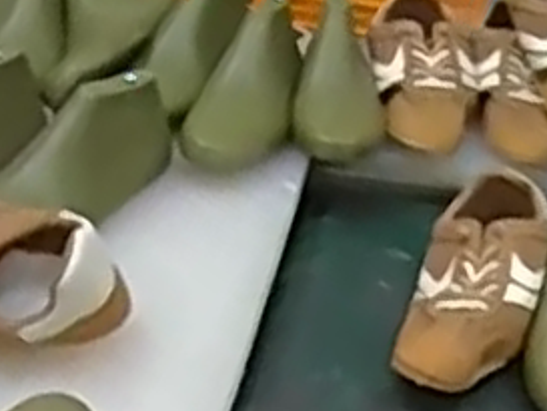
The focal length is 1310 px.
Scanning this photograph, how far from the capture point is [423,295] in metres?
1.080

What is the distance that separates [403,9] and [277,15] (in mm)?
159

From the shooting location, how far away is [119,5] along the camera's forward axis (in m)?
1.356

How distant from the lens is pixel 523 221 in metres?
1.116

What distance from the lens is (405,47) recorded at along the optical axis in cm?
132.2

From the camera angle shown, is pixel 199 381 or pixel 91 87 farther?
pixel 91 87

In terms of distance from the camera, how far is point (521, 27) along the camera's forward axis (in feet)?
4.339

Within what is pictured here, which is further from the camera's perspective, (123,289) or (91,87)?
(91,87)

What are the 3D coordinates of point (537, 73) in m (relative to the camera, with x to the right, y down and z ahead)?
(0.258, -0.129, 1.261)

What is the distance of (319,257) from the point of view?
3.843 ft

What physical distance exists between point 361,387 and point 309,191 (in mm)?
281

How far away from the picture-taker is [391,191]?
1279mm

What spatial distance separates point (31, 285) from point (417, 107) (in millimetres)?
463

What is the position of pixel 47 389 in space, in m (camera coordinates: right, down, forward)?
(-0.148, 0.121, 0.883)

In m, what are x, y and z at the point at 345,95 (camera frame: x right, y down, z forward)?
(0.071, -0.108, 1.280)

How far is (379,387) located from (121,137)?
31.4 centimetres

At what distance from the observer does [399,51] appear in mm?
1323

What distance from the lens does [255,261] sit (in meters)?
1.070

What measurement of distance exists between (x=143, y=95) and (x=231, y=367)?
11.76 inches

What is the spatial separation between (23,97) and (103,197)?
16.0 centimetres
